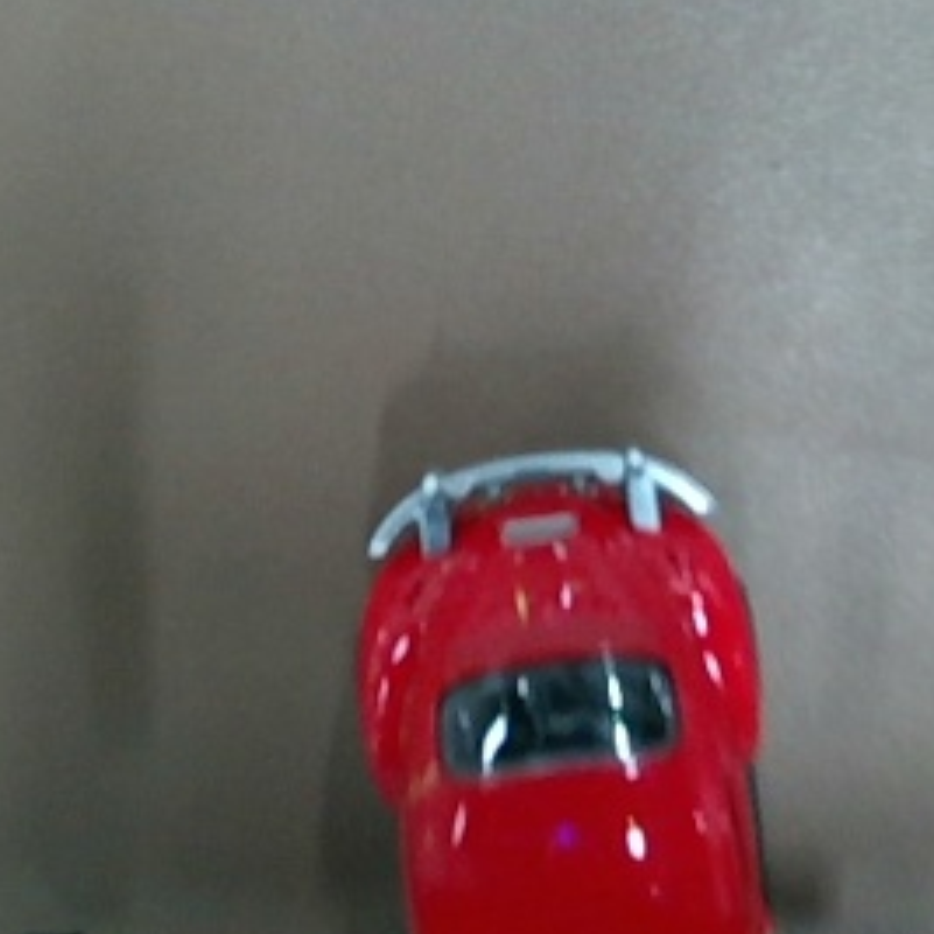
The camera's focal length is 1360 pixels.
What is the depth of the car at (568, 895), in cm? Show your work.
Actual span ≈ 3.4 cm
Opposite edges: (412, 911), (764, 876)
Span in pixels = √((764 − 412)² + (911 − 876)²) = 354 px
Depth = focal length × actual span ÷ span in pixels = 1360 × 3.4 ÷ 354 = 13.1 cm
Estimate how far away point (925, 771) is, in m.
0.168
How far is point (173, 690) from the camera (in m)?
0.163
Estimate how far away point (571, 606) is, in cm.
13.2
